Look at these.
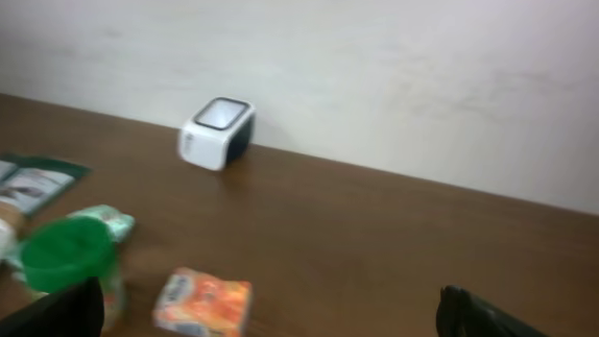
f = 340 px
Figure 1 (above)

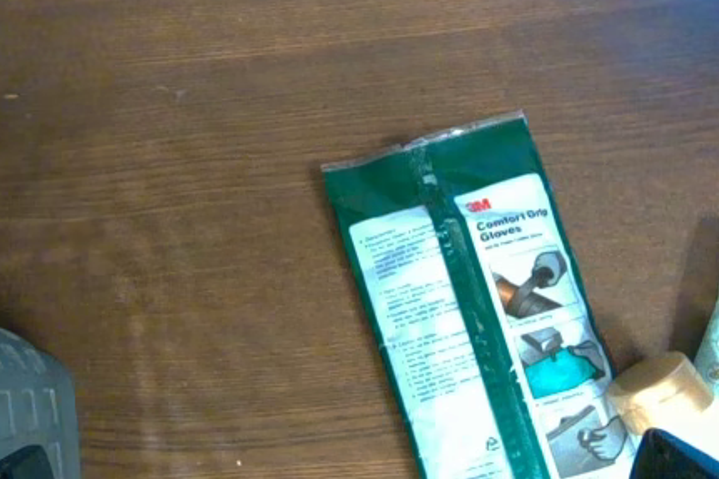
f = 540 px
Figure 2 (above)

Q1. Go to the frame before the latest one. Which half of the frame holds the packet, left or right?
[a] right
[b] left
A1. b

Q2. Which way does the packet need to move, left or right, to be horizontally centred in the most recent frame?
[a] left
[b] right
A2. a

